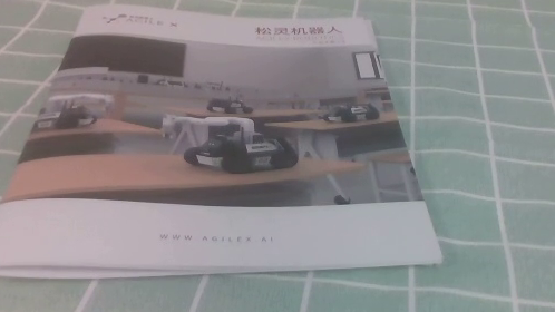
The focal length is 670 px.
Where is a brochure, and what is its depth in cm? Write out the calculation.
Position in the image: (201, 144)
Edges: (26, 143), (401, 131)
Span in the image = sqrt((401 - 26)^2 + (143 - 131)^2) = 375 px
Real span: about 20.8 cm
Distance from the camera = focal length * real span / span in the image = 670 * 20.8 / 375 = 37.2 cm
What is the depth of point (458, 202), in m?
0.36
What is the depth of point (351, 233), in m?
0.33
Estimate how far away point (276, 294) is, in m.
0.30
